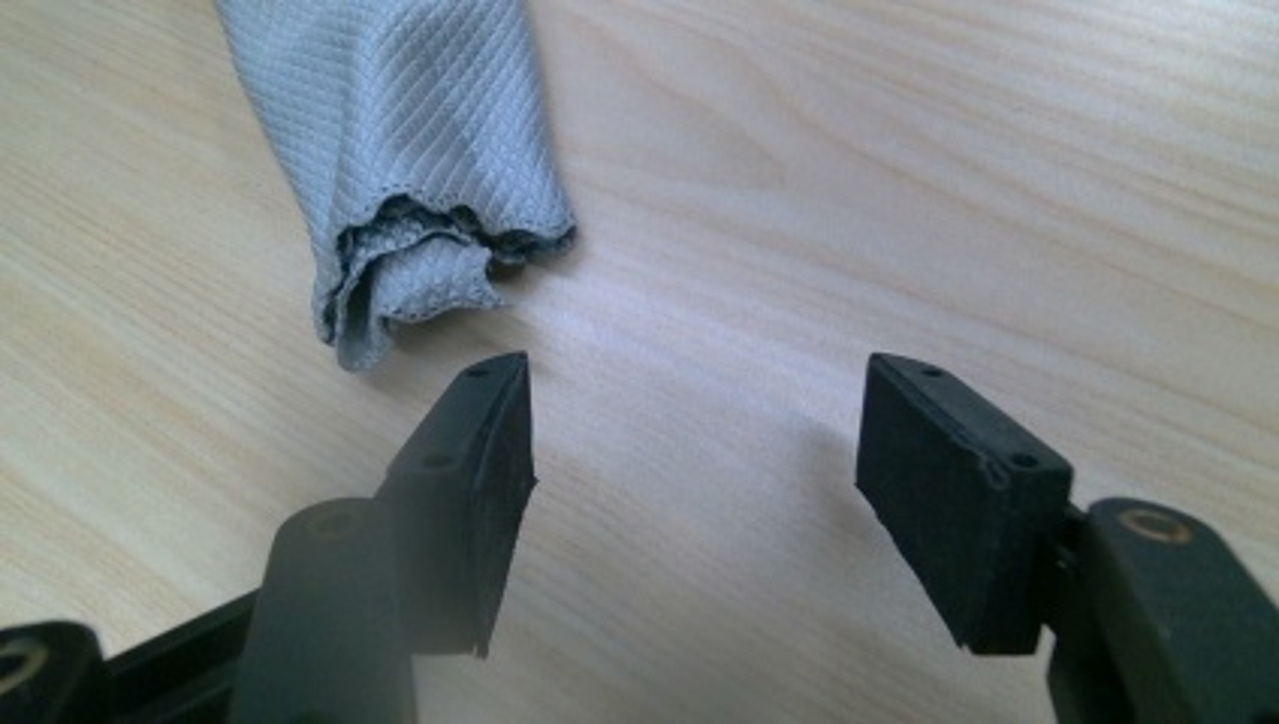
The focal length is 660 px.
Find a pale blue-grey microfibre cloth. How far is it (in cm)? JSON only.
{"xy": [393, 85], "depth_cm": 12.4}
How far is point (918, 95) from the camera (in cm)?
14.4
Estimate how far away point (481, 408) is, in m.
0.081
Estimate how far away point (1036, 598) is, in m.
0.069
